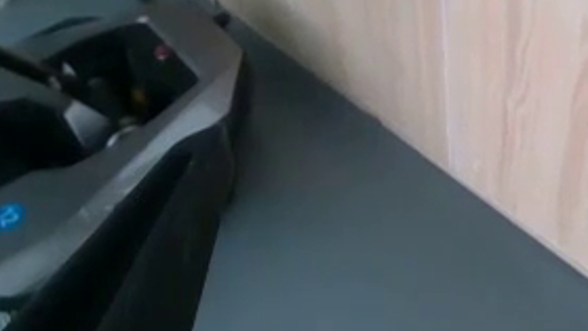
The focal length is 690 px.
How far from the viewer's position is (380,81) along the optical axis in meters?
1.162

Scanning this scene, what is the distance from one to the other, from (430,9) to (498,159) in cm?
24.9

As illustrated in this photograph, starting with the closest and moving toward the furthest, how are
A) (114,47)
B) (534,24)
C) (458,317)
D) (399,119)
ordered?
(534,24) < (458,317) < (399,119) < (114,47)

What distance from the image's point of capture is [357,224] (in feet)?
3.910

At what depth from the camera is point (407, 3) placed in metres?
0.969

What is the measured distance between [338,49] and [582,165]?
0.512m

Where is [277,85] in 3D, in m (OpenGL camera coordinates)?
(-0.024, 0.159, -1.429)

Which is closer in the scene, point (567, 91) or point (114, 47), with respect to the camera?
point (567, 91)

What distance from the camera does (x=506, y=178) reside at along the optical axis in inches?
40.09

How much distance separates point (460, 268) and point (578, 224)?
0.222 m

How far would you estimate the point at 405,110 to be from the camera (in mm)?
1152

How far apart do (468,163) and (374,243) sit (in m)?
0.213

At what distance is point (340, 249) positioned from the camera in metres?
1.170

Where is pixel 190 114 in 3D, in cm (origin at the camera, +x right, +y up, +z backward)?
(-15.7, 8.0, -117.4)

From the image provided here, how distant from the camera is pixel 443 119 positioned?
3.508ft

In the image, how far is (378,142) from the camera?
4.200 feet

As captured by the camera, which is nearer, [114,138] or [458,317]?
[458,317]

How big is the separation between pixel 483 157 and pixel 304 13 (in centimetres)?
42.8

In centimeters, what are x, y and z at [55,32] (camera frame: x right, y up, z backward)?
(-41.9, 24.0, -136.0)

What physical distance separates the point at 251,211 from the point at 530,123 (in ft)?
1.810

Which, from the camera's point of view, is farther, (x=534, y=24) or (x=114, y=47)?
(x=114, y=47)

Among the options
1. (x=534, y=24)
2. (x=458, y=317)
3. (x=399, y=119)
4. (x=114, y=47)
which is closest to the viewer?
(x=534, y=24)

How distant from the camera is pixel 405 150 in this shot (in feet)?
4.116
